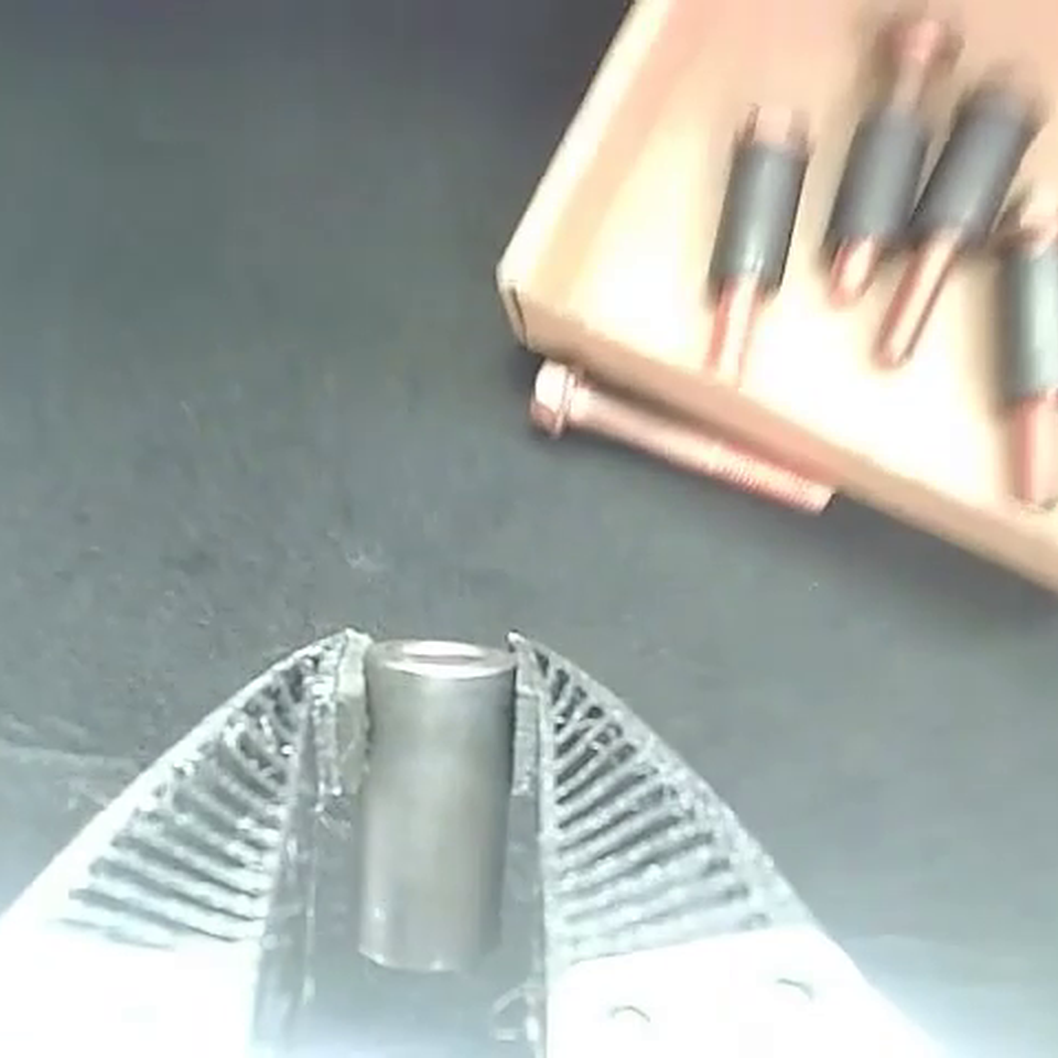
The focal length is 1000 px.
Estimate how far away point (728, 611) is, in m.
0.254
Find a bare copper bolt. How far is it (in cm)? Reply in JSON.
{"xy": [677, 439], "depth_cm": 24.8}
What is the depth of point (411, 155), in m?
0.283
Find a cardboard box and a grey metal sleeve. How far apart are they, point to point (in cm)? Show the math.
Cardboard box: at (644, 210), depth ~ 26.0 cm
Grey metal sleeve: at (435, 823), depth ~ 12.1 cm
Gap across the image ~ 12.7 cm
Depth gap = 26.0 - 12.1 = 13.9 cm
Distance = sqrt(gap across the image**2 + depth gap**2) = sqrt(12.7**2 + 13.9**2) = 18.8 cm
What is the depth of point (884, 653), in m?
0.245
